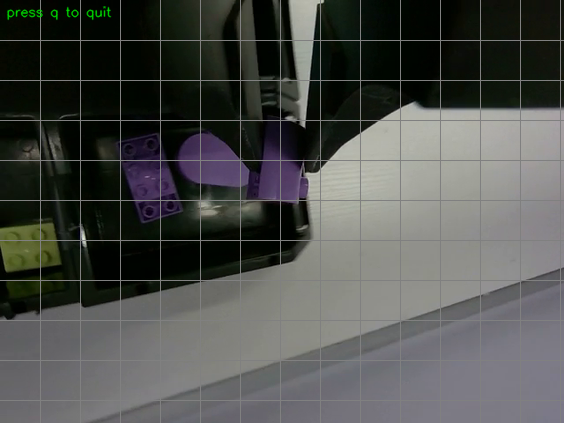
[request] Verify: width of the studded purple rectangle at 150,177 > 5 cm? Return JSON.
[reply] {"estimate": false}
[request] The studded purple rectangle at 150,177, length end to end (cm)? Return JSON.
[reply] {"estimate_cm": 6.2}
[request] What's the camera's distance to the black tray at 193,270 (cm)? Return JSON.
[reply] {"estimate_cm": 23.1}
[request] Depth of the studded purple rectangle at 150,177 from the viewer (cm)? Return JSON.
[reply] {"estimate_cm": 26.0}
